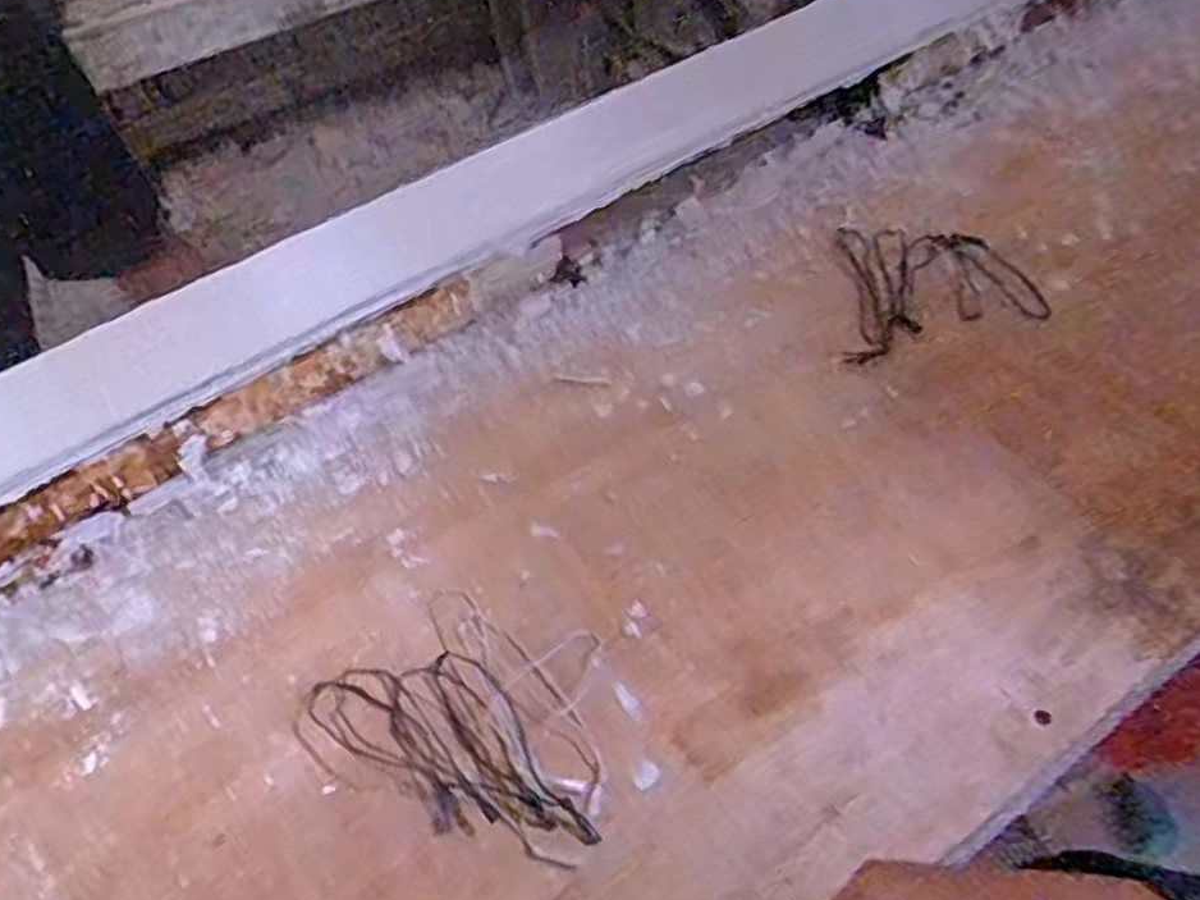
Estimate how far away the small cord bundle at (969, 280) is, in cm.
68.3
